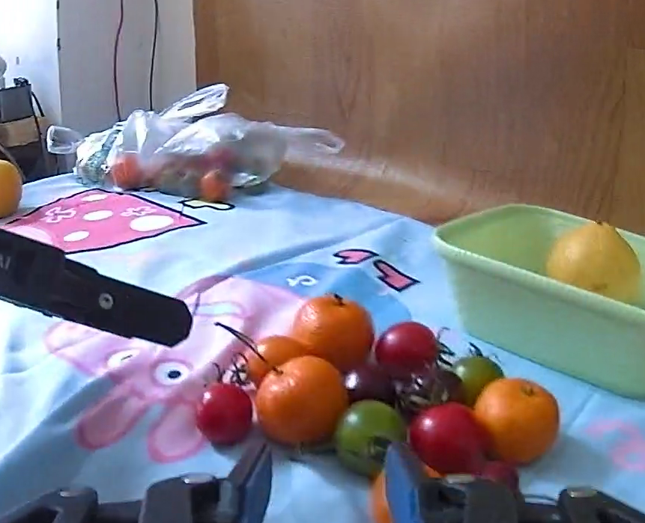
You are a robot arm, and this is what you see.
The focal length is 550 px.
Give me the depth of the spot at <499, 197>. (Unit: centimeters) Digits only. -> 51.7
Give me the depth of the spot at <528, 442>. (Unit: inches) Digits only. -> 8.0
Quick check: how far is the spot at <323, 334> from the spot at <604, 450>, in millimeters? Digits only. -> 144
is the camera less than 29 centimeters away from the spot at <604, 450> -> yes
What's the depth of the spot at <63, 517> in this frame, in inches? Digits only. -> 2.8
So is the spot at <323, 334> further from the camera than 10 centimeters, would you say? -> yes
